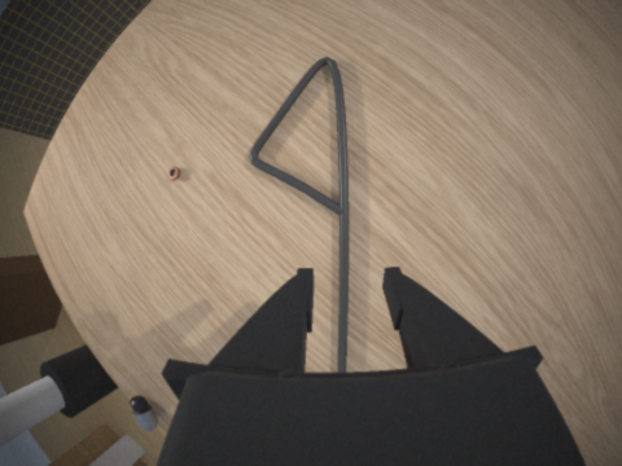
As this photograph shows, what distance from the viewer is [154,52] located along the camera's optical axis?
0.683 ft

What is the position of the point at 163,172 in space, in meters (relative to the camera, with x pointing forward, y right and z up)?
(0.204, -0.123, 0.050)

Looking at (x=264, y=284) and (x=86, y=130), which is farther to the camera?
(x=86, y=130)

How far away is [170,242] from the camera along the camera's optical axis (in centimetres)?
20.4

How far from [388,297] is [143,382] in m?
0.26

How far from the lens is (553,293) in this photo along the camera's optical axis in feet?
0.52

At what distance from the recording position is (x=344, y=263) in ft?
0.58

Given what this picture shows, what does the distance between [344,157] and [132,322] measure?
0.773ft

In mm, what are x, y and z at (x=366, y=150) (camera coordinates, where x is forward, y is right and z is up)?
(180, 37, 56)

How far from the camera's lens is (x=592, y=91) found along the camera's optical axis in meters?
0.14

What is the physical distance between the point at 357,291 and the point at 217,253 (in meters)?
0.10

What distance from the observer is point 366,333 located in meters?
0.18

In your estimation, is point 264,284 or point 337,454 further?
point 264,284

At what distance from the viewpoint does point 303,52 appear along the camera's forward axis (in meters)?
0.19

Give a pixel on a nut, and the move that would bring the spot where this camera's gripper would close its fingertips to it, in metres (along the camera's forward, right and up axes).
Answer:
(171,172), offset (0.092, -0.128, 0.066)

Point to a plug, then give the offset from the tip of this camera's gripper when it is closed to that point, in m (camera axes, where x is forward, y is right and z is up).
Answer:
(144, 413), offset (0.087, -0.181, -0.159)

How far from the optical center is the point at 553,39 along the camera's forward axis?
14.8cm

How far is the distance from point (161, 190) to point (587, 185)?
0.37 m

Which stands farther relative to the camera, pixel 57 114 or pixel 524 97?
pixel 57 114
